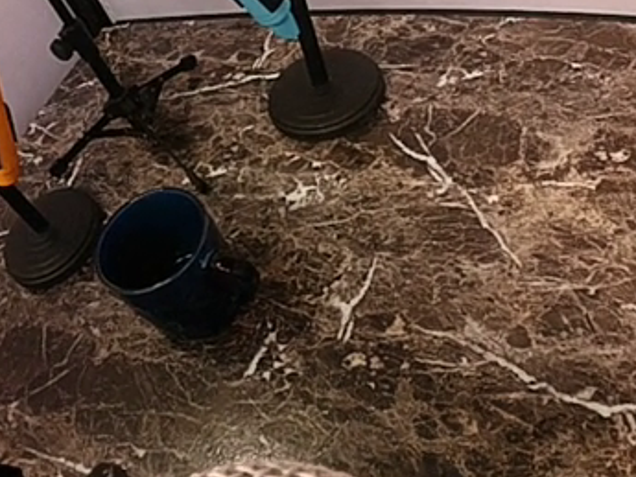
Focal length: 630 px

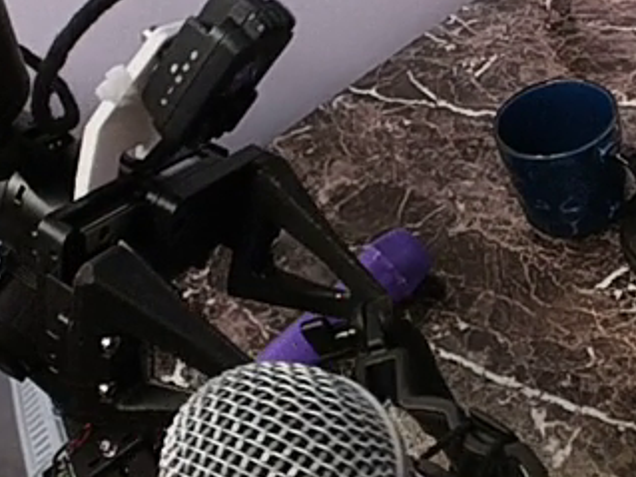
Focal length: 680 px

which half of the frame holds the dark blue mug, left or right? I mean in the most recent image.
right
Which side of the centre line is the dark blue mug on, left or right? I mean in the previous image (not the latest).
left
